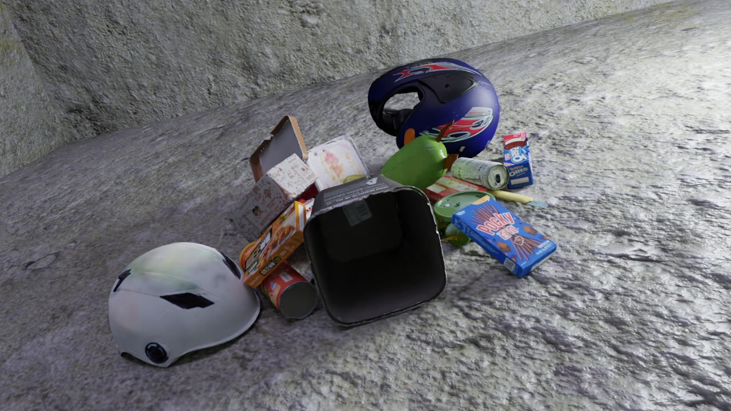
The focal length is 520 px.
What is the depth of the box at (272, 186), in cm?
115.8
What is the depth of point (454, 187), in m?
1.135
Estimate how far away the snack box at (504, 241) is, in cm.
87.5
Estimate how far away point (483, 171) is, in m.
1.117
